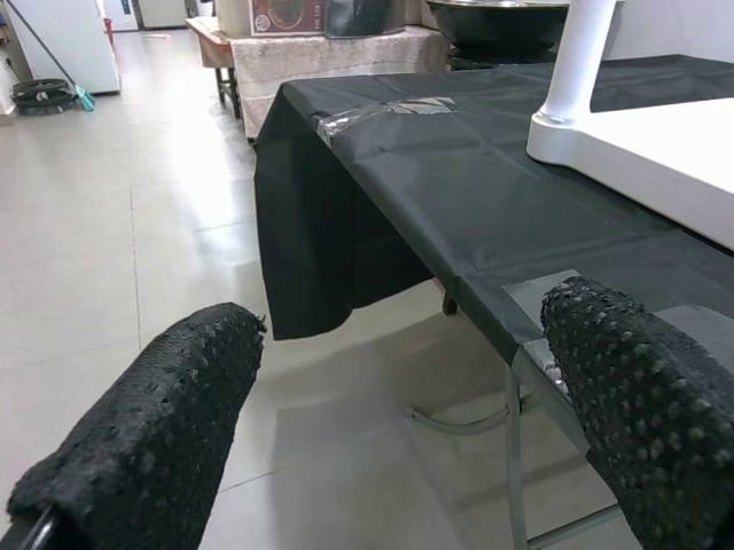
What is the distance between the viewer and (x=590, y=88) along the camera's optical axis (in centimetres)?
44.9

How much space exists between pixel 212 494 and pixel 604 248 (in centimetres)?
33.1

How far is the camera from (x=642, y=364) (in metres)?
0.07

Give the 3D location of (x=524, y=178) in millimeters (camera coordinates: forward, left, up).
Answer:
(444, -140, 90)

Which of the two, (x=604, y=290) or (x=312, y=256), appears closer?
(x=604, y=290)

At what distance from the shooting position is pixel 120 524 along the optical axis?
58 mm

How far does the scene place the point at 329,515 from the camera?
870mm

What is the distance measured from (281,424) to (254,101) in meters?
0.81

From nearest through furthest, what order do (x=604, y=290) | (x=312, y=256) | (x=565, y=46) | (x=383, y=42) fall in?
1. (x=604, y=290)
2. (x=565, y=46)
3. (x=312, y=256)
4. (x=383, y=42)

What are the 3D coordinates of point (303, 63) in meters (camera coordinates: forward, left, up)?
(1.217, 0.194, 0.549)

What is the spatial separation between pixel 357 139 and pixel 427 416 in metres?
0.73

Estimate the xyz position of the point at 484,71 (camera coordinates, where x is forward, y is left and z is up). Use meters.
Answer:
(0.821, -0.189, 0.355)

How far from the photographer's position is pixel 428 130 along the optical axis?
547 millimetres

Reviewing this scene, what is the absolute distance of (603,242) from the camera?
1.137 feet

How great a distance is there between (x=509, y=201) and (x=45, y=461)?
386mm

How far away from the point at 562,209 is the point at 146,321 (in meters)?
1.26

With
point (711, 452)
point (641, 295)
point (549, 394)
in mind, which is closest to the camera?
point (711, 452)

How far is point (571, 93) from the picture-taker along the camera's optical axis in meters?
0.45

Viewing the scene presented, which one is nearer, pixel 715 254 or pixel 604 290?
pixel 604 290

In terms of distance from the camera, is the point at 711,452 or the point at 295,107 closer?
the point at 711,452

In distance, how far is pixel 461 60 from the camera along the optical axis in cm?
111.2

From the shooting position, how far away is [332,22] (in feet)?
3.93

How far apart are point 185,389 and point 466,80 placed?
31.10 inches
